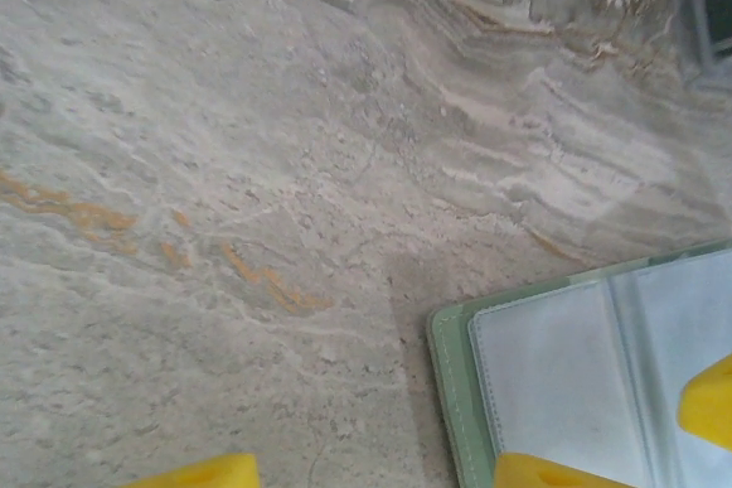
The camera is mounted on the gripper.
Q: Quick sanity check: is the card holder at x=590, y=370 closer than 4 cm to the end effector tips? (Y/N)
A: N.
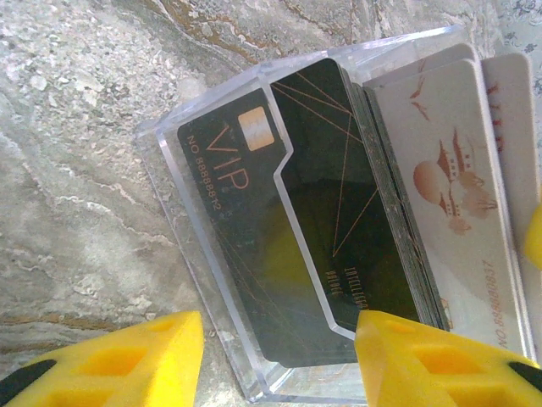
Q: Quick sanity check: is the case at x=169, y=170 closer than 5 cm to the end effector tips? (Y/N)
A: N.
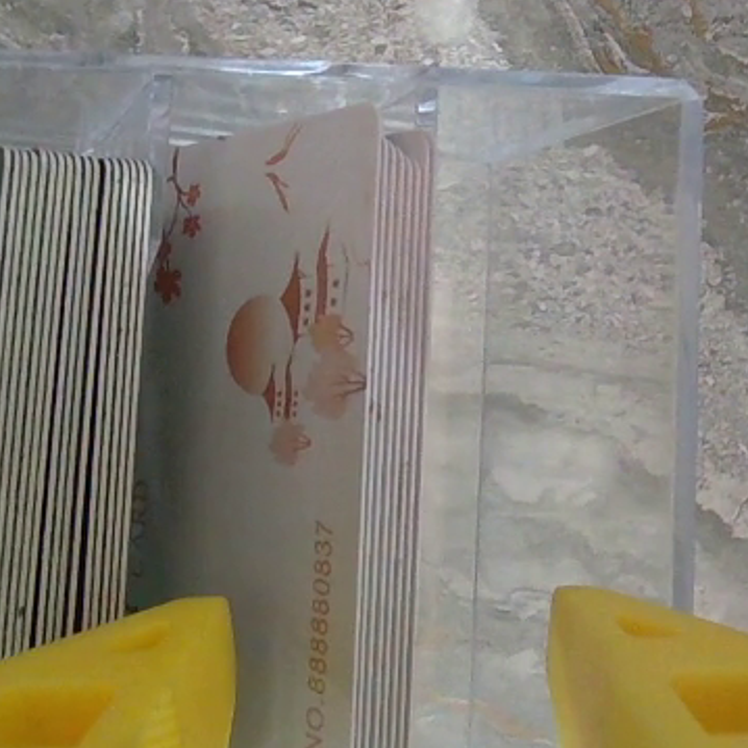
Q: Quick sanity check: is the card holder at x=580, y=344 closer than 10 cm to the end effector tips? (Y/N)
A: Y.
